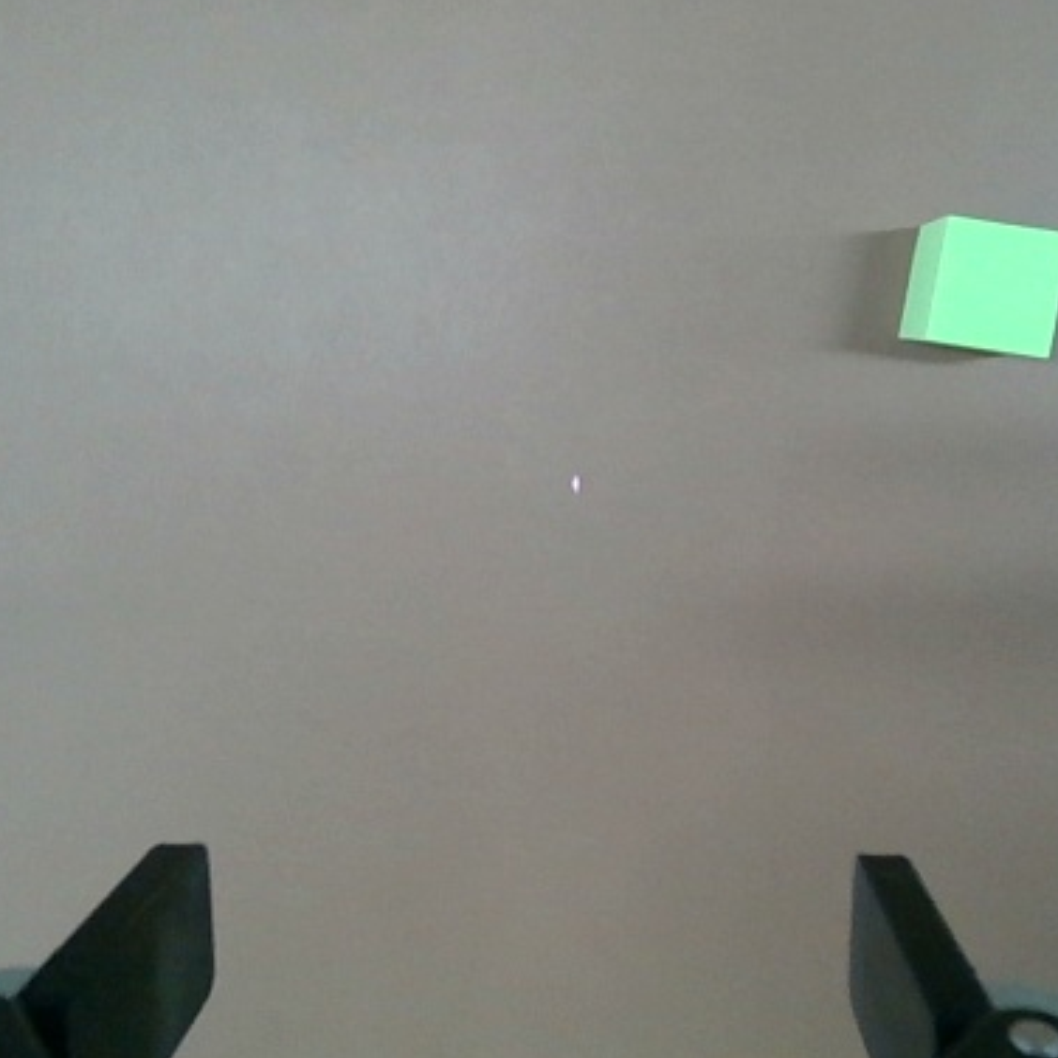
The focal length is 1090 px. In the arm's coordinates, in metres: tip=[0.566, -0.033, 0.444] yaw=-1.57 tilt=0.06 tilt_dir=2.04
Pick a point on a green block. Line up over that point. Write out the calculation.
Green block: pixel (983, 288)
Going straight down, the gripper lands at: (626, 516)
Offset right in the image ≈ 0.176 m
Offset up in the image ≈ 0.117 m
Image right, in the arm's axes = (cos(yaw), sin(yaw)) = (cos(-1.57), sin(-1.57)) = (0.001, -1.000)
Image up, in the arm's axes = (-sin(yaw), cos(yaw)) = (1.000, 0.001)
Move = offset right × image right + offset up × image up = 0.176 × (0.001, -1.000) + 0.117 × (1.000, 0.001) = (0.117, -0.176) m
Target = tip + move = (0.566, -0.033) + (0.117, -0.176) = (0.683, -0.209) m
Length of the move = √(0.117² + (-0.176)²) = 0.211 m
Already lined up (within 0.02 m)? 0.211 ≥ 0.02, so no
